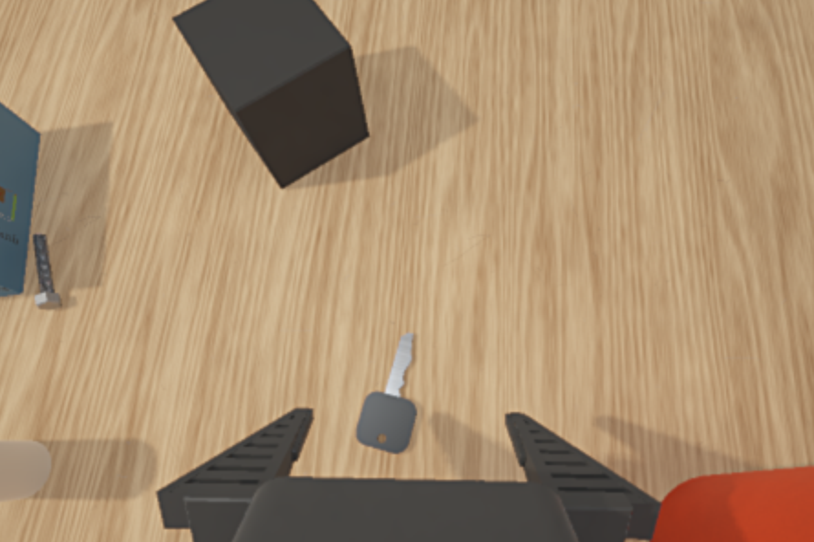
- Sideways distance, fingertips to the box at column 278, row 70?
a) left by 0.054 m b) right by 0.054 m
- a)
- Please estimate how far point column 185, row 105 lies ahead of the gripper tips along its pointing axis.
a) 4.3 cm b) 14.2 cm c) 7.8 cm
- b)
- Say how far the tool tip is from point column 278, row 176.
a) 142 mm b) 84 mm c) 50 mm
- a)
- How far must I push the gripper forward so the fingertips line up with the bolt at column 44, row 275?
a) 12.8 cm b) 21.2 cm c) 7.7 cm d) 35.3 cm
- c)
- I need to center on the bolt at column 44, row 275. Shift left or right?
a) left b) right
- a)
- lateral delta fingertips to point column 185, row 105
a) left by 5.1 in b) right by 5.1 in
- a)
